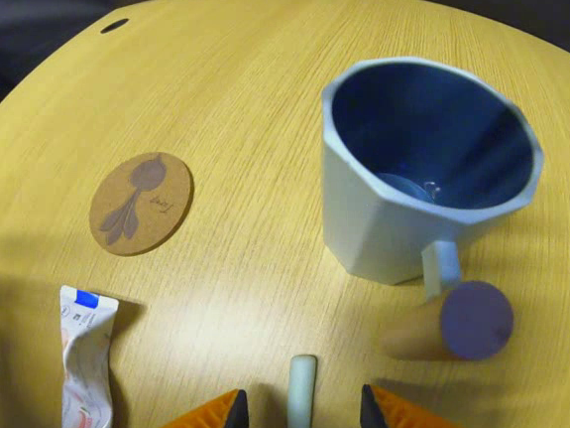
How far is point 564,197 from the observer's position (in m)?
0.17

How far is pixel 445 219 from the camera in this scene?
0.249ft

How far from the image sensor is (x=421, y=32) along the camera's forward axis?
0.905ft

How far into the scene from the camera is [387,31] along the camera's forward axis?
27.8 cm

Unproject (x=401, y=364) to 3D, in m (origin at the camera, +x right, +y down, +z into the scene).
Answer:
(0.063, 0.091, 0.145)

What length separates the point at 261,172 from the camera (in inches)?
8.20

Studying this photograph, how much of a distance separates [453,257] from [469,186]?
0.07 meters

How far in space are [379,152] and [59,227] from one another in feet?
0.79

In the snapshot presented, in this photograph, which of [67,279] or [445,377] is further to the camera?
[67,279]

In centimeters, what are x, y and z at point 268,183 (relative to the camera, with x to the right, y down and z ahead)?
(-1.1, -2.3, 20.4)

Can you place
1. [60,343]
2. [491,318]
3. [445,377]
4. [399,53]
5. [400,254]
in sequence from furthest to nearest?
[399,53] → [60,343] → [445,377] → [400,254] → [491,318]

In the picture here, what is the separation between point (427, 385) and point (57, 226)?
0.29m

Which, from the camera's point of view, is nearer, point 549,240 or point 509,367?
point 509,367

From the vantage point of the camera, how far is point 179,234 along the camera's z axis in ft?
0.64

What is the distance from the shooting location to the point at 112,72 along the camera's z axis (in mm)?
297

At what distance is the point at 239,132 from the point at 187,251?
104 mm

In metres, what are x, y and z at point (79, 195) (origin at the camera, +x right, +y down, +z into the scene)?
(-0.166, -0.024, 0.220)

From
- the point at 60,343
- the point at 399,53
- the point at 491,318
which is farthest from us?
the point at 399,53

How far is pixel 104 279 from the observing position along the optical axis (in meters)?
0.19

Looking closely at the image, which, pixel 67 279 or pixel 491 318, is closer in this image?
pixel 491 318

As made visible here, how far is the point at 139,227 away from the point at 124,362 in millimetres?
100

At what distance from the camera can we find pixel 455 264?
8.3cm

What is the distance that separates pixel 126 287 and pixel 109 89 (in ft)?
0.80
